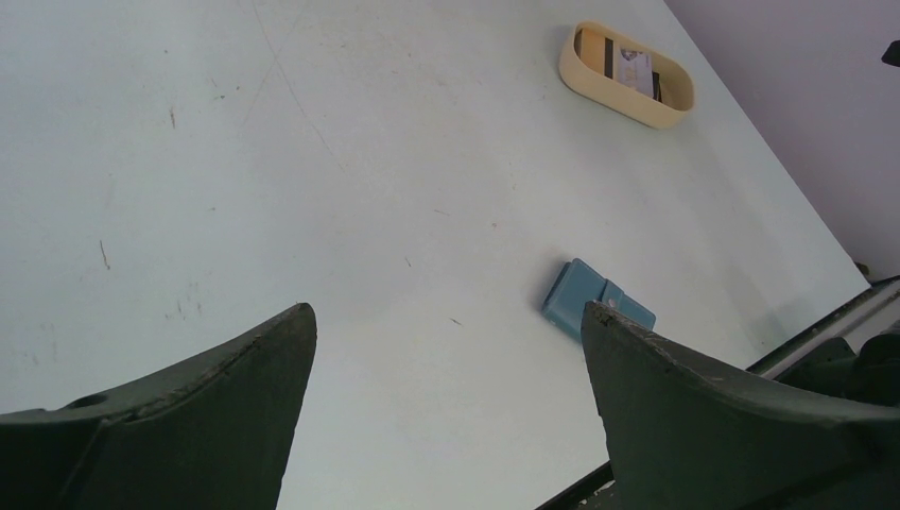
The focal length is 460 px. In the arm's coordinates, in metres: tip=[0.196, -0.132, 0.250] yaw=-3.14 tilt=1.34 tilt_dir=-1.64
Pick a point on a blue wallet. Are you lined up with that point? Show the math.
Blue wallet: pixel (580, 287)
Spot straight below the gripper: (355, 406)
Error right in the picture ≈ 0.205 m
Error up in the picture ≈ 0.118 m
Picture right, in the arm's axes = (cos(yaw), sin(yaw)) = (cos(-3.14), sin(-3.14)) = (-1.000, -0.002)
Picture up, in the arm's axes = (-sin(yaw), cos(yaw)) = (0.002, -1.000)
Move = error right × picture right + error up × picture up = 0.205 × (-1.000, -0.002) + 0.118 × (0.002, -1.000) = (-0.205, -0.118) m
Target = tip + move = (0.196, -0.132) + (-0.205, -0.118) = (-0.009, -0.250) m
Distance to move = √((-0.205)² + (-0.118)²) = 0.237 m
Lined up (within 0.02 m)? 0.237 ≥ 0.02, so no
